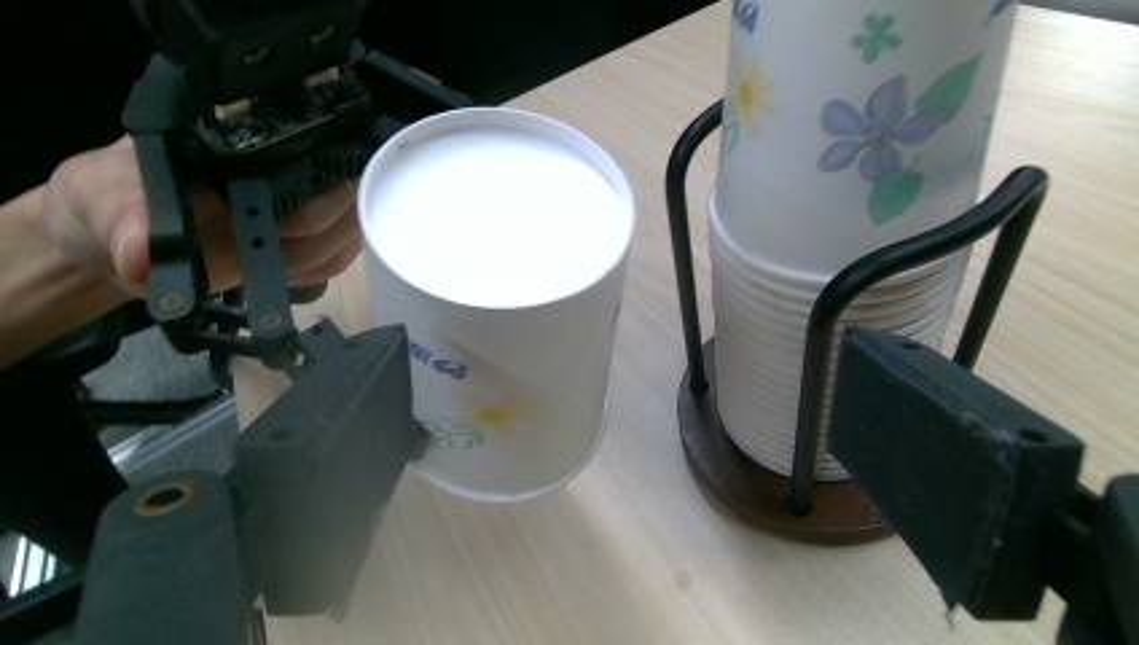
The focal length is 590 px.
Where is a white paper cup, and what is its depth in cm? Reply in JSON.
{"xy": [495, 194], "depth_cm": 11.6}
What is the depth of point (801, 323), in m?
0.16
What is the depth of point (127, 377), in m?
1.39
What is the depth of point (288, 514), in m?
0.06
